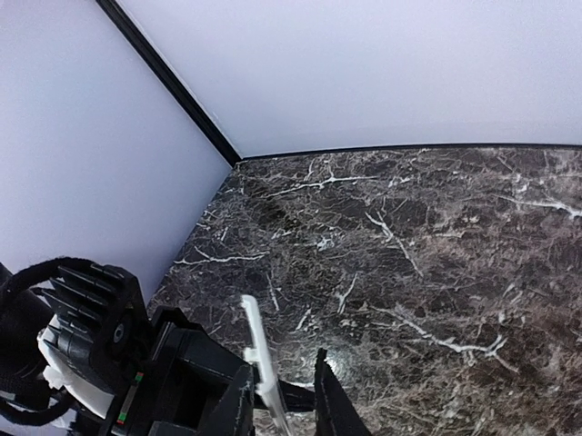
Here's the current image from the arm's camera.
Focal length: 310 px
**Question:** Does the surface at 484,31 appear deeper in the image than the surface at 330,76?
**Answer:** nope

**Question:** From the surface at 484,31, how far is the surface at 448,104? I need it in inches. Roughly is fine.
**Answer:** 6

**Question:** Depth check: which is nearer the camera, the surface at 434,214 or the surface at 418,314?
**Answer:** surface at 418,314

**Question:** Depth ordering question: the surface at 356,100 in front of the surface at 246,113 relative to the camera?
**Answer:** yep

**Question:** From where this photo was taken, how far away is the surface at 448,104? I need it in inches. Roughly is fine.
**Answer:** 19

**Question:** Estimate the distance that separates the surface at 246,113 and the surface at 330,76. I need it in inches. Roughly is fine.
**Answer:** 11

